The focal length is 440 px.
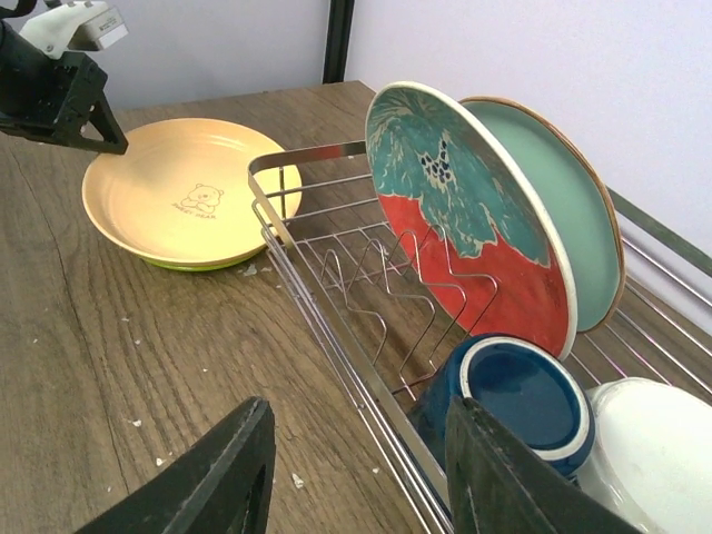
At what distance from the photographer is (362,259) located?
0.440m

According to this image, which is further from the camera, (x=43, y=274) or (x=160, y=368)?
(x=43, y=274)

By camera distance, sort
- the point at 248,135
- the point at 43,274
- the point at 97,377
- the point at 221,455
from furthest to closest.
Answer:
the point at 248,135 > the point at 43,274 > the point at 97,377 > the point at 221,455

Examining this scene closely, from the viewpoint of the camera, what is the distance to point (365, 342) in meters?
0.372

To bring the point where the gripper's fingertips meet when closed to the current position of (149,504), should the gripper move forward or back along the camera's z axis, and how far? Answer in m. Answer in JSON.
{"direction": "back", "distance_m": 0.041}

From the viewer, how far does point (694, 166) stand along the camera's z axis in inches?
16.14

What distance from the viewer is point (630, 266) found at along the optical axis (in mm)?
485

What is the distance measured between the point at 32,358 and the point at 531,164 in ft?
1.253

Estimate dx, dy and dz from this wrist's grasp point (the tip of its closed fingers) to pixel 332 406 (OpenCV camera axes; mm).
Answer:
(-18, 71, 230)

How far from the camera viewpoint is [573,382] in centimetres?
23.2

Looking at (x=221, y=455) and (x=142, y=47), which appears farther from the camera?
(x=142, y=47)

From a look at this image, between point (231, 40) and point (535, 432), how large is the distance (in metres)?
0.692

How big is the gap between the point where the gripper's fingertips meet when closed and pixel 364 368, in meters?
0.135

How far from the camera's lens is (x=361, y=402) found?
1.089ft

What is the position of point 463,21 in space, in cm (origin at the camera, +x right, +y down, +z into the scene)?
(14.3, -32.1, 56.3)

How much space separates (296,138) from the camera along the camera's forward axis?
599mm

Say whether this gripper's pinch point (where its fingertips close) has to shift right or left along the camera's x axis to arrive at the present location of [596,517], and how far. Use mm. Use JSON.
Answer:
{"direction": "right", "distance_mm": 28}

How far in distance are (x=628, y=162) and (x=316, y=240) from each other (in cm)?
34.1

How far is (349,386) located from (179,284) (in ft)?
0.582

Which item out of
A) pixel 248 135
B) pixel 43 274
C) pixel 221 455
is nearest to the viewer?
pixel 221 455

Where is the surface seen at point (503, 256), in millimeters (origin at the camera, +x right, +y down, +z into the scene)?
(100, -7, 289)

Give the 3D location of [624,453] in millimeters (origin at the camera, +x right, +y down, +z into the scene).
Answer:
(162, 112, 257)

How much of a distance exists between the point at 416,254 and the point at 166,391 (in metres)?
0.231

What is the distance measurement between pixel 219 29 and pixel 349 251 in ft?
1.461

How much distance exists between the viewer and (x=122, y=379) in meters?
0.315

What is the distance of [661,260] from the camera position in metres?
0.463

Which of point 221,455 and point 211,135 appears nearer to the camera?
point 221,455
